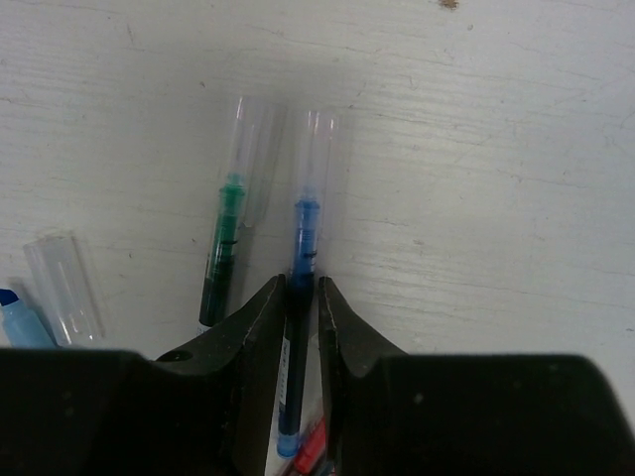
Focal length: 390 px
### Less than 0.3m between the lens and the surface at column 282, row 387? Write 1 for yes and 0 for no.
1

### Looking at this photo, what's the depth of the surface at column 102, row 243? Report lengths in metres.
approximately 0.143m

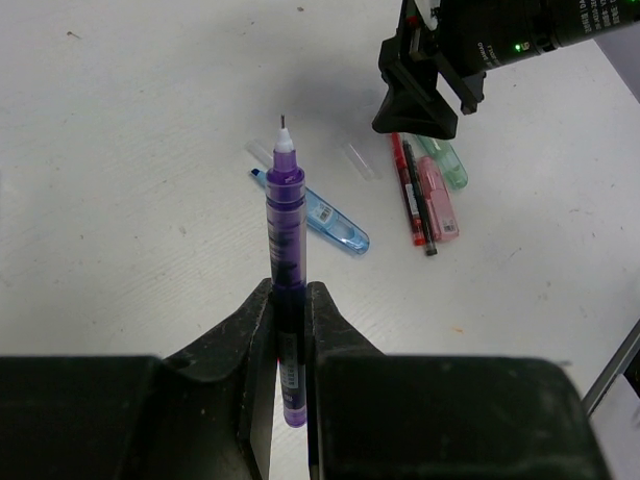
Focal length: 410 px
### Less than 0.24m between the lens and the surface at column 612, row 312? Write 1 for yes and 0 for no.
0

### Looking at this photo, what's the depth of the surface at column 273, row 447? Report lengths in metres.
approximately 0.297m

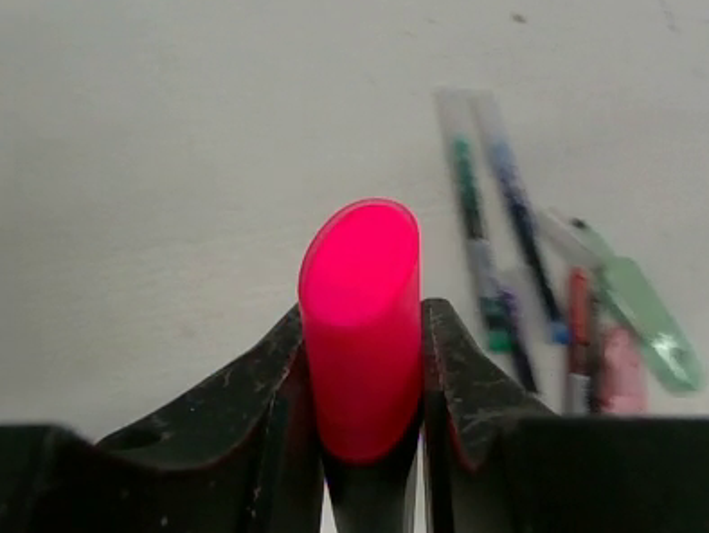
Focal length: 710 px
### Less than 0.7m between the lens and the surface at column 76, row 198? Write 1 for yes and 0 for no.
1

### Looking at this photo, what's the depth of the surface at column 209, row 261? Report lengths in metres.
approximately 0.335m

